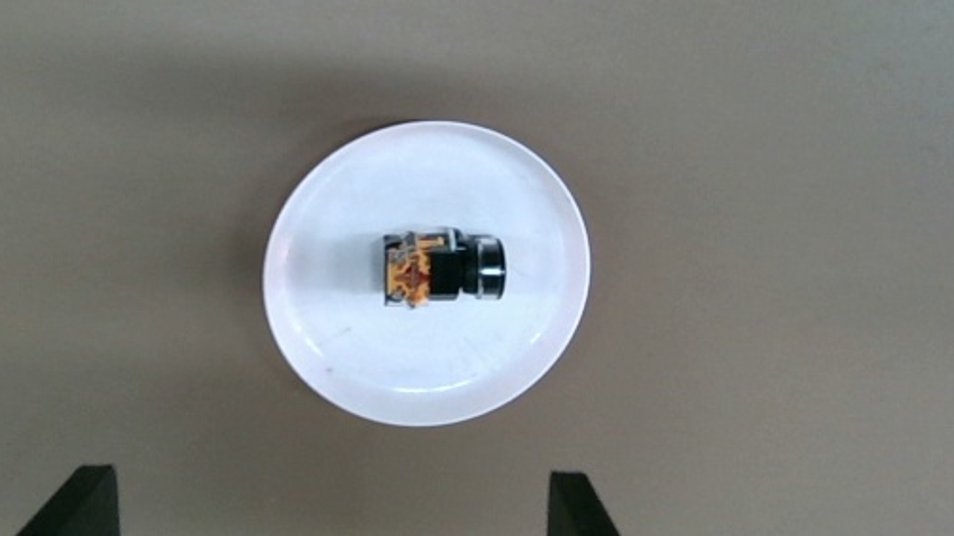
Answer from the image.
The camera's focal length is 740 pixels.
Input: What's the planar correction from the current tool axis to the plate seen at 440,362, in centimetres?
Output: The gripper should go 4.6 cm right and 5.8 cm down.
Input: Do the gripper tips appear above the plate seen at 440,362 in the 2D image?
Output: No.
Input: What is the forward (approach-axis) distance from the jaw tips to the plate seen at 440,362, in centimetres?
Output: Roughly 27.9 cm.
